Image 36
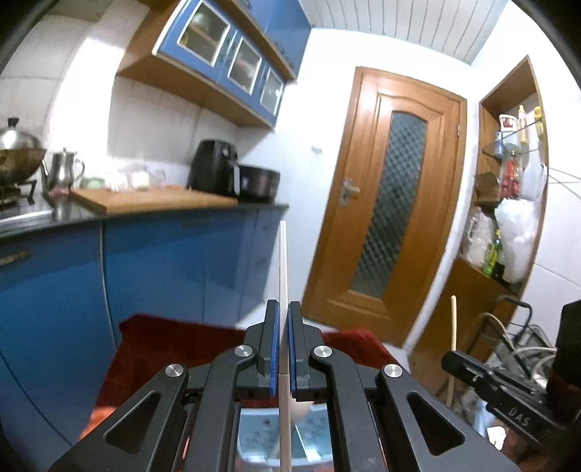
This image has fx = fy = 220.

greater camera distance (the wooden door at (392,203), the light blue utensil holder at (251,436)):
wooden door
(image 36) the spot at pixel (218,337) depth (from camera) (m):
0.41
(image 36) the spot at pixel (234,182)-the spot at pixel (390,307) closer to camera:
spot at pixel (234,182)
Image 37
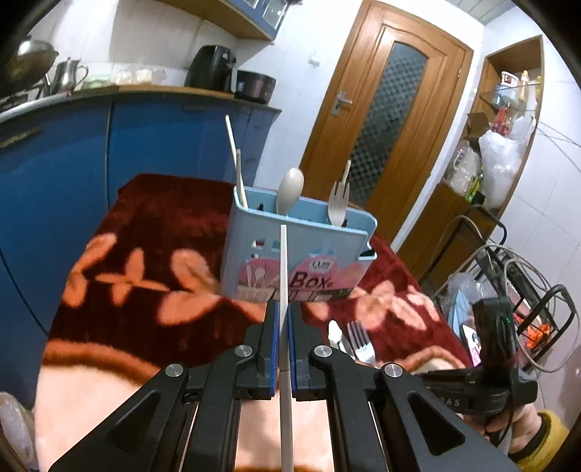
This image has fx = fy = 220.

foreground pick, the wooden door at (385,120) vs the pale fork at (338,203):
pale fork
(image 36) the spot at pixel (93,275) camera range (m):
0.40
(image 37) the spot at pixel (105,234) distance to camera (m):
0.24
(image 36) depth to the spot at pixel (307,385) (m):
0.07
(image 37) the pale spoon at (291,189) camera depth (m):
0.25
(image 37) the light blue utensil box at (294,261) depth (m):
0.23
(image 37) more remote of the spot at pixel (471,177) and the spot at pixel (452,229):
spot at pixel (471,177)
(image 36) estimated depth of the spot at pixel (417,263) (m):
1.31
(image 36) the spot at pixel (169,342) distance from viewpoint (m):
0.35
